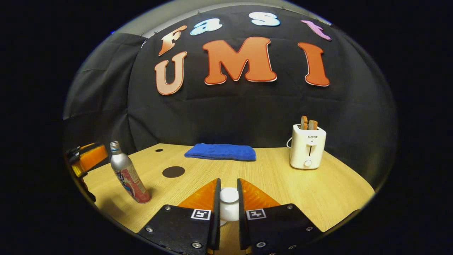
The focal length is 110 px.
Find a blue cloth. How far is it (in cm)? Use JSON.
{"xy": [210, 151], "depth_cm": 54.7}
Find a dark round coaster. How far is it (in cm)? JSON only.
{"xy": [173, 172], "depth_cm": 39.1}
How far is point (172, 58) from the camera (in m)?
0.551
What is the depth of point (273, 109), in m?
0.507
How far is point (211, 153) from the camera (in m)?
0.526
